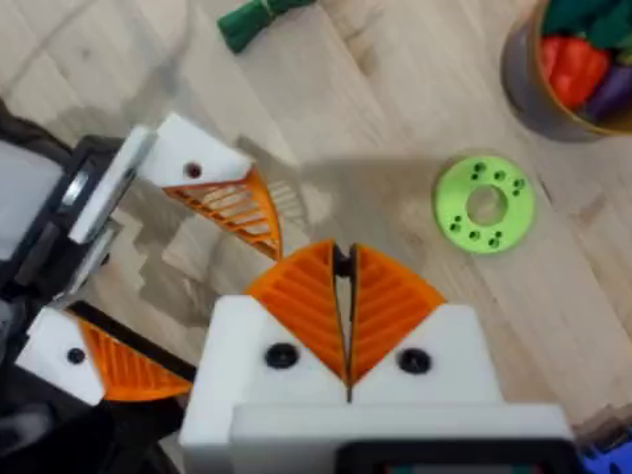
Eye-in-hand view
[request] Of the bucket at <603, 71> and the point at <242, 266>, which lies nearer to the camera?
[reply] The bucket at <603, 71>.
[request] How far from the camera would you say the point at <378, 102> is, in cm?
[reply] 43.1 centimeters.
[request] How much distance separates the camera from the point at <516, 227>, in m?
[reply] 0.424 meters.
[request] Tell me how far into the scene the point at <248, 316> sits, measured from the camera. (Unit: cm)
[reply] 15.7 centimeters.
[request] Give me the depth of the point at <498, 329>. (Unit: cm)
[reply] 45.8 centimeters.
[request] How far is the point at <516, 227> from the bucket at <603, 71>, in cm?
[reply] 14.2 centimeters.
